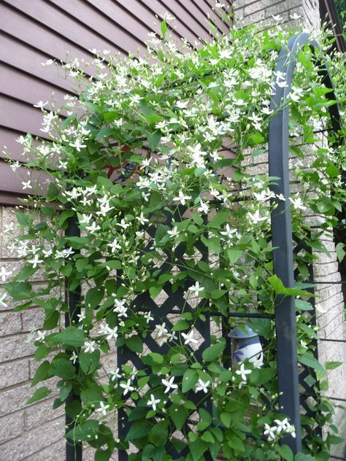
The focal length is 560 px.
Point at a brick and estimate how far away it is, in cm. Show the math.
Position in the image: (41, 413)
Edges: (25, 420), (63, 405)
Size in pixels = √((63 - 25)² + (420 - 405)²) = 41 px
Physical size ≈ 18.9 cm
Depth = focal length · physical size / size in pixels = 560 · 18.9 / 41 = 258.1 cm
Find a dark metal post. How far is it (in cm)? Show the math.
Position in the image: (286, 234)
Edges: (292, 450), (295, 36)
Size in pixels = √((295 - 292)² + (450 - 36)²) = 414 px
Physical size ≈ 153.7 cm
Depth = focal length · physical size / size in pixels = 560 · 153.7 / 414 = 207.9 cm
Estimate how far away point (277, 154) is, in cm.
216.4
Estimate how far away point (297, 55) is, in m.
2.382
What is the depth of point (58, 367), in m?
2.209
